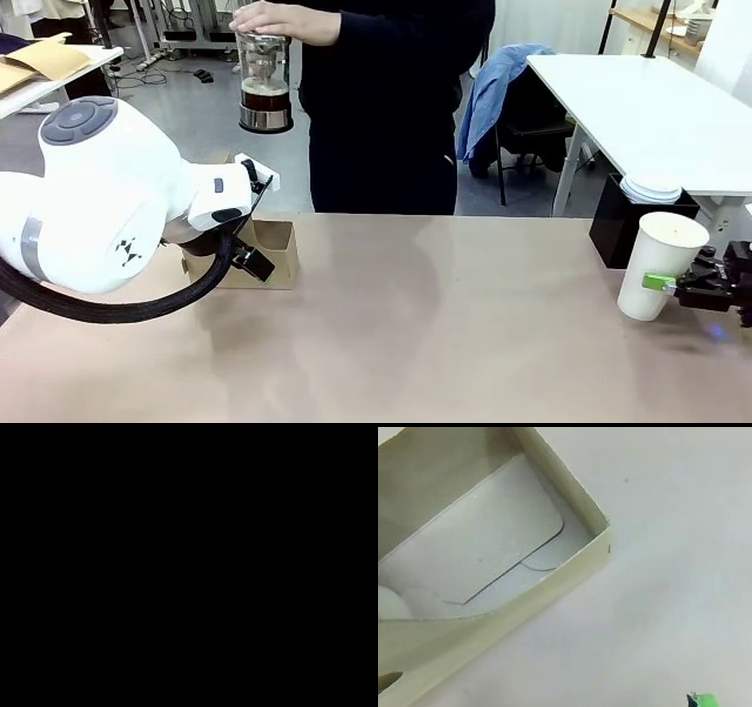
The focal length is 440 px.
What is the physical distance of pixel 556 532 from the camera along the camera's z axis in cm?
24.8

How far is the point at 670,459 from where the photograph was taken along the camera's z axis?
247 millimetres

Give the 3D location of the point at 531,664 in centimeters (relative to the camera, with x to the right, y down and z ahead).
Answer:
(-1.8, 5.4, 23.9)

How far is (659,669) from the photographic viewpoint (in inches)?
9.07

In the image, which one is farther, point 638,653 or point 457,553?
point 457,553

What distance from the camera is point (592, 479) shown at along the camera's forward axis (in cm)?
25.1

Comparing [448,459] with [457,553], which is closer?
[448,459]

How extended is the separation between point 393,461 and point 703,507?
6.51 inches

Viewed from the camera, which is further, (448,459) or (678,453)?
(678,453)

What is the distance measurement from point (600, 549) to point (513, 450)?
0.087 m

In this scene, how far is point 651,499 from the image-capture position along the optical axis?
24.5 centimetres

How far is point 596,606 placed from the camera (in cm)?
24.0

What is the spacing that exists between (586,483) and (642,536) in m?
0.044

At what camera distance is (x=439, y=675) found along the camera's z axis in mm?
223

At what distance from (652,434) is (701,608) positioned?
0.341ft

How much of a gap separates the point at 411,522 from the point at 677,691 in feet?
0.584

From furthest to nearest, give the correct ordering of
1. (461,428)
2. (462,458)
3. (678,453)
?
(678,453), (462,458), (461,428)

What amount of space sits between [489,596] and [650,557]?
0.301 ft

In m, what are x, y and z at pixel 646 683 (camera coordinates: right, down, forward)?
(0.044, 0.062, 0.230)

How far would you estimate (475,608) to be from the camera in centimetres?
24.7

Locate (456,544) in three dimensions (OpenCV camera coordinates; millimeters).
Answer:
(-63, -13, 254)

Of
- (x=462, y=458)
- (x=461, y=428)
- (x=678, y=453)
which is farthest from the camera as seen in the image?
(x=678, y=453)

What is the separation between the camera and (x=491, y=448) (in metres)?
0.234
